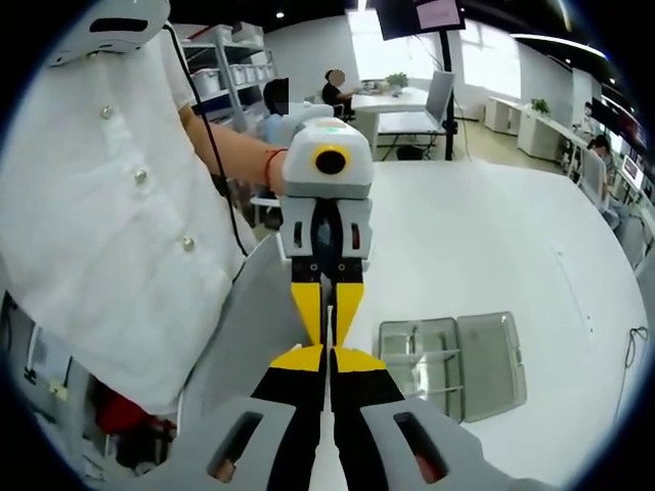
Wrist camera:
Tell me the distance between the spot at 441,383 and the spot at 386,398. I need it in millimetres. 272
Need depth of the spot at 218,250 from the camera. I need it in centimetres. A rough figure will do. 22
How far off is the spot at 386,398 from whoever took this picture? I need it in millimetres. 60
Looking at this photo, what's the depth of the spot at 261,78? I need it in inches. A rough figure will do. 76
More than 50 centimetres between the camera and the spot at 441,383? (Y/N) N
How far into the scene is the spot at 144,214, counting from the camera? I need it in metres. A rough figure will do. 0.13
